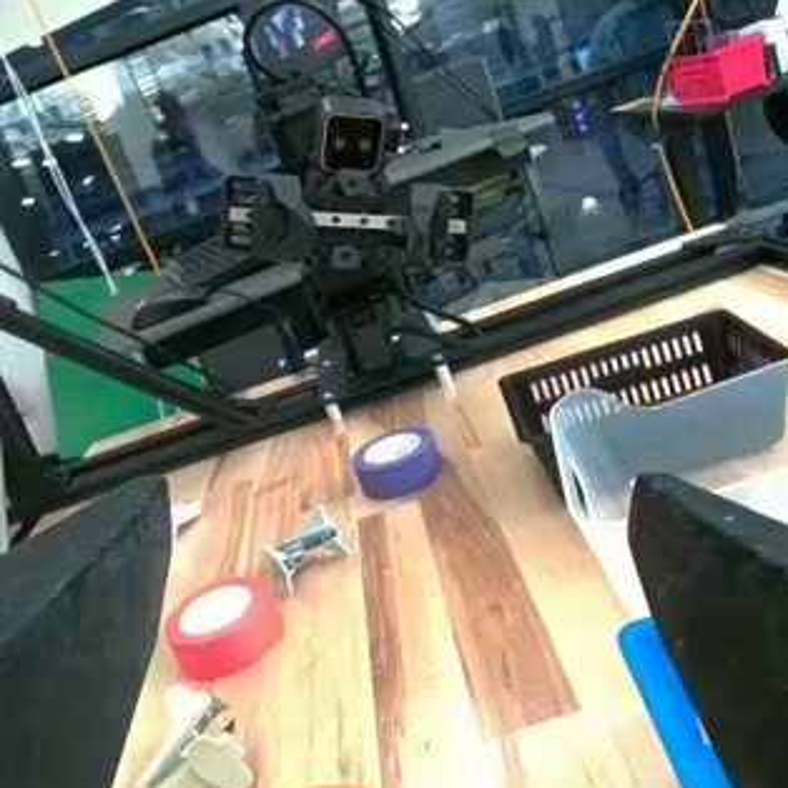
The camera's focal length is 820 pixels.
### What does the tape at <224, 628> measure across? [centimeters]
About 6.3 cm.

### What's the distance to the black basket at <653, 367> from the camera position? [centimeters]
Somewhere near 53.8 cm.

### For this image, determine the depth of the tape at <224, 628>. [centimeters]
44.6 cm.

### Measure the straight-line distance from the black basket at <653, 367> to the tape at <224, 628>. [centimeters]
Close to 31.9 cm.

